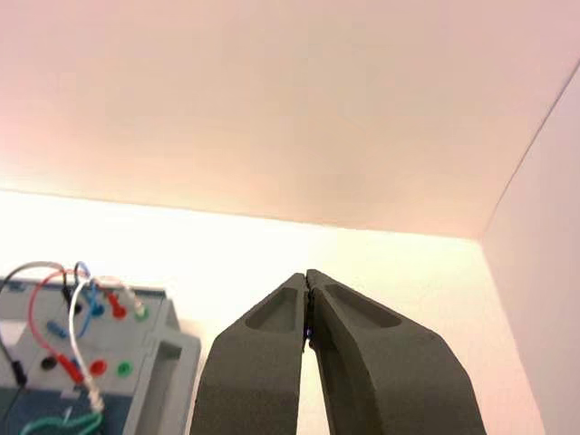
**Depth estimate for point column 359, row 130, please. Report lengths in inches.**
19.3

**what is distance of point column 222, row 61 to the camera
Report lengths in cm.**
44.3

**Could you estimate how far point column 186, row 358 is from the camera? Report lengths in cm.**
35.8

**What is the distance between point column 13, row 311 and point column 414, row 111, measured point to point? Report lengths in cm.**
49.2

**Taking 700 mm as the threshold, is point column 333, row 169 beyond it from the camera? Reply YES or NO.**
NO

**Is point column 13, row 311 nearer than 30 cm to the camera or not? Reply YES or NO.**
NO

